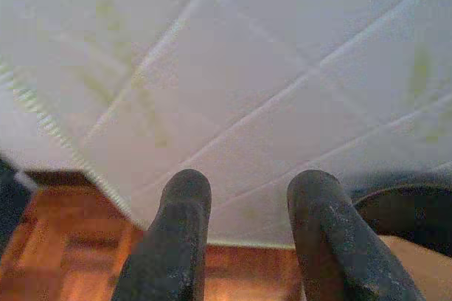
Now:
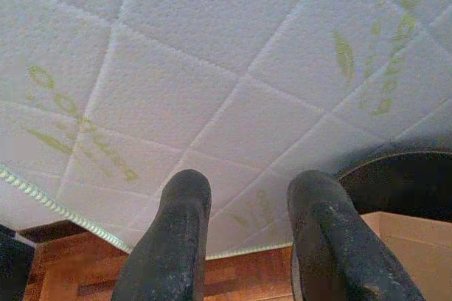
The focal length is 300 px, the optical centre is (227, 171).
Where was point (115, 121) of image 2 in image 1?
[169, 81]
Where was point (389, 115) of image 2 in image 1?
[437, 144]
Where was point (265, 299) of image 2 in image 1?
[252, 294]
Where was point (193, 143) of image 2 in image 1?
[237, 124]
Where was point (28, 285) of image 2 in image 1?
[19, 225]
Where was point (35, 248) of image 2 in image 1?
[34, 190]
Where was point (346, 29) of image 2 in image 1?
[433, 46]
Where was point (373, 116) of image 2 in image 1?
[421, 142]
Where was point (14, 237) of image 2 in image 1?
[16, 174]
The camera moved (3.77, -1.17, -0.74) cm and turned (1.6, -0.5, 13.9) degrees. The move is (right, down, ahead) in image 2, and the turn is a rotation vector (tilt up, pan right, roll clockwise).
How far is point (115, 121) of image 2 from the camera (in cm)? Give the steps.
In image 1: (169, 81)
Lens distortion: small
With the camera's turn undone = (169, 81) rotated by (-1.6, 0.5, -13.9) degrees = (153, 106)
Disparity in x = 153 − 115 = 38 px
Pixels from centre = 153 − 227 = -74 px
Depth = (focal length × move right − pixels from centre × move ahead) / disparity = (300 × 3.77 − (-74) × (-0.74)) / 38 = (1131 − 54.76) / 38 = 1076.24 / 38 = 28.3 cm
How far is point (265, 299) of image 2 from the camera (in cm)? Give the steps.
In image 1: (252, 294)
Lens distortion: small
With the camera's turn undone = (252, 294) rotated by (-1.6, 0.5, -13.9) degrees = (285, 294)
Disparity in x = 285 − 265 = 20 px
Pixels from centre = 285 − 227 = 58 px
Depth = (focal length × move right − pixels from centre × move ahead) / disparity = (300 × 3.77 − 58 × (-0.74)) / 20 = (1131 − (-42.92)) / 20 = 1173.92 / 20 = 58.7 cm
